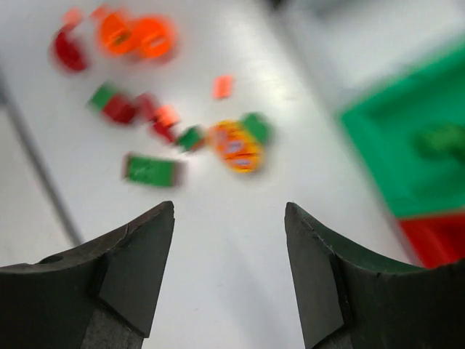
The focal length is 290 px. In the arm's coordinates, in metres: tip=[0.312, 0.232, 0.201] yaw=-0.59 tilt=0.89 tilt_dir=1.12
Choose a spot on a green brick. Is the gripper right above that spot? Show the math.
Green brick: at (144, 170)
Spot straight below the gripper: (261, 189)
Error right in the image: about -0.130 m
Error up in the image: about 0.022 m
Image right, in the arm's axes = (cos(yaw), sin(yaw)) = (cos(-0.59), sin(-0.59)) = (0.831, -0.556)
Image up, in the arm's axes = (-sin(yaw), cos(yaw)) = (0.556, 0.831)
Move = error right * image right + error up * image up = -0.130 * (0.831, -0.556) + 0.022 * (0.556, 0.831) = (-0.096, 0.091) m
New position = tip + move = (0.312, 0.232) + (-0.096, 0.091) = (0.216, 0.323) m
Length of the move = sqrt((-0.096)^2 + 0.091^2) = 0.132 m
Lined up (within 0.02 m)? 0.132 >= 0.02, so no
